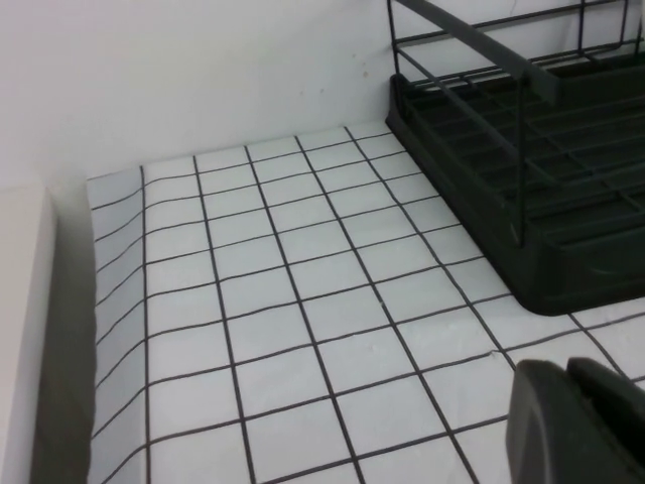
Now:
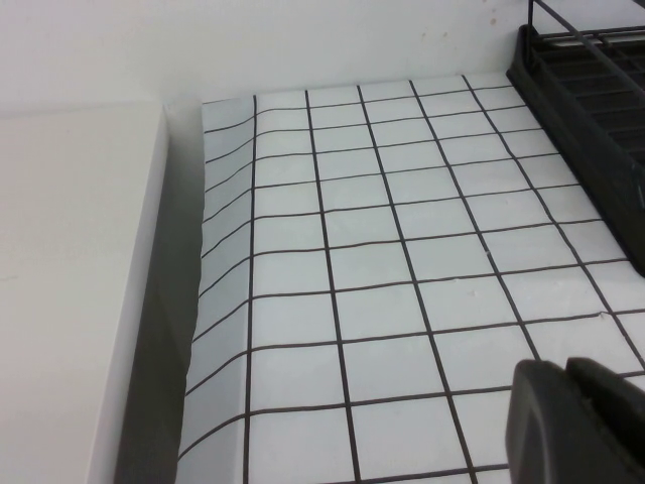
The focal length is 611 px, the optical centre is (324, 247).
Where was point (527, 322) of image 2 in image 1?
[424, 370]
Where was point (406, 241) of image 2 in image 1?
[303, 301]
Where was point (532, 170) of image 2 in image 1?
[416, 215]
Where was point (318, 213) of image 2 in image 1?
[214, 283]
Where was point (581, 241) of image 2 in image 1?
[467, 281]
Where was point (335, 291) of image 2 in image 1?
[235, 365]
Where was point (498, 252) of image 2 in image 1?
[392, 302]
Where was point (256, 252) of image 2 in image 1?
[151, 333]
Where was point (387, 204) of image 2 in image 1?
[282, 265]
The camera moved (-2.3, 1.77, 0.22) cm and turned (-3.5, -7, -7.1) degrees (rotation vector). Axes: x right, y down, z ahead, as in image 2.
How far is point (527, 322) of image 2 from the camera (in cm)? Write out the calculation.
In image 1: (424, 370)
Lens distortion: small
Without the rotation = (424, 370) rotated by (3.5, 7, 7.1) degrees = (487, 351)
Shift in x = 487 - 527 = -40 px
Pixels from centre = 487 - 324 = 163 px
Depth = (focal length × move right - pixels from centre × move ahead) / shift = (611 × (-2.3) - 163 × 0.22) / (-40) = (-1405.3 - 35.86) / (-40) = -1441.16 / (-40) = 36.0 cm
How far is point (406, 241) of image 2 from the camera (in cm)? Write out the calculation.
In image 1: (303, 301)
Lens distortion: small
Without the rotation = (303, 301) rotated by (3.5, 7, 7.1) degrees = (373, 265)
Shift in x = 373 - 406 = -33 px
Pixels from centre = 373 - 324 = 49 px
Depth = (focal length × move right - pixels from centre × move ahead) / shift = (611 × (-2.3) - 49 × 0.22) / (-33) = (-1405.3 - 10.78) / (-33) = -1416.08 / (-33) = 42.9 cm
